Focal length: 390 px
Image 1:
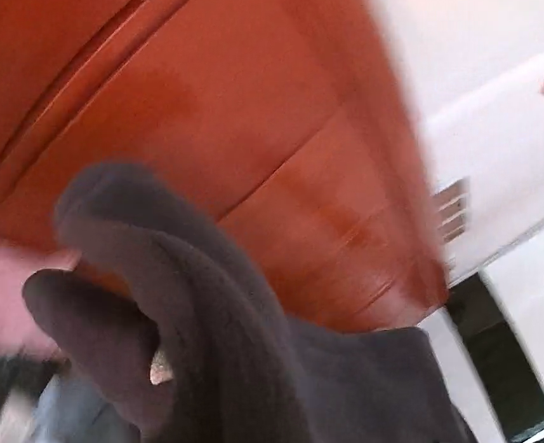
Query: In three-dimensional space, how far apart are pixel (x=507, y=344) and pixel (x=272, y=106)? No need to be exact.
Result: 6 ft
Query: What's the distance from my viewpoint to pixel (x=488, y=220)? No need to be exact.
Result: 5 ft
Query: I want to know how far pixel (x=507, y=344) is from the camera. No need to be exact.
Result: 5 ft
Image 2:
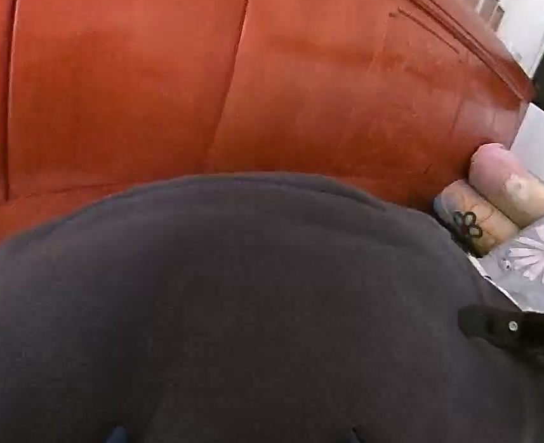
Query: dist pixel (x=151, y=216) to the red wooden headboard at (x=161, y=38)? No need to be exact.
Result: 1 ft
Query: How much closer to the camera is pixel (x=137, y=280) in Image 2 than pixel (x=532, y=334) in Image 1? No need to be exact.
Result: 5 ft
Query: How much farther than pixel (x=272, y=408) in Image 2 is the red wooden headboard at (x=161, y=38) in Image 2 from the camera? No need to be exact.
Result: 1 ft
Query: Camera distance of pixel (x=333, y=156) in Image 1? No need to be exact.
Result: 2 ft
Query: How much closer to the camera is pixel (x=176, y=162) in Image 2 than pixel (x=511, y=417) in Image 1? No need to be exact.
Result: 3 ft
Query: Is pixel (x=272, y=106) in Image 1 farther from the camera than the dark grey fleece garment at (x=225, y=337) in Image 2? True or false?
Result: true
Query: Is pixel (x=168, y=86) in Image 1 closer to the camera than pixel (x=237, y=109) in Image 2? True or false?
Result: true
